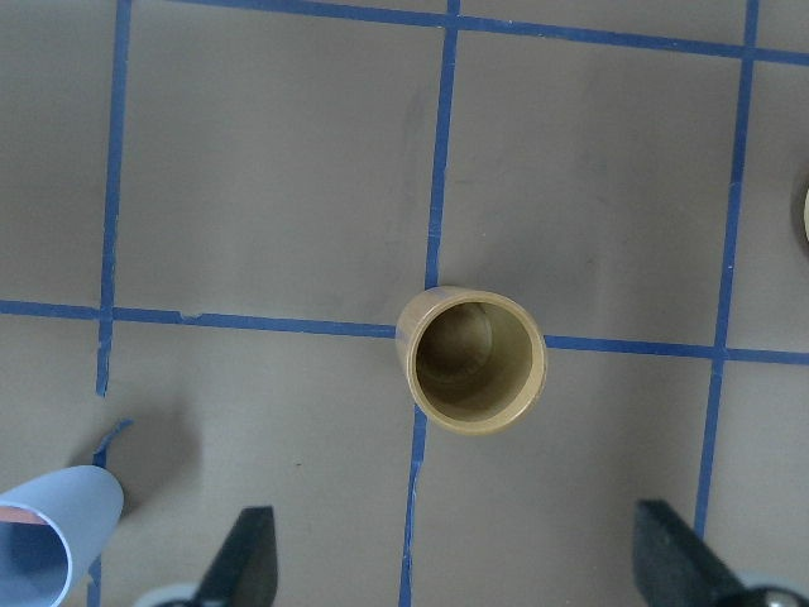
Aligning the TCP with the cup @ x=470, y=348 requires a shift to the right.
Along the tool axis, the cup @ x=470, y=348 sits beyond the tool tip by 29.1 cm.
